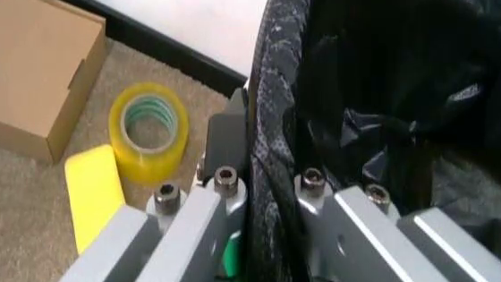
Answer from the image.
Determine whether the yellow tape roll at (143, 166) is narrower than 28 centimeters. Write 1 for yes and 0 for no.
1

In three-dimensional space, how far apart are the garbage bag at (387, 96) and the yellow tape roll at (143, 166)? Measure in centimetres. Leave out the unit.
33.9

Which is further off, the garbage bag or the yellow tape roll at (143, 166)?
yellow tape roll

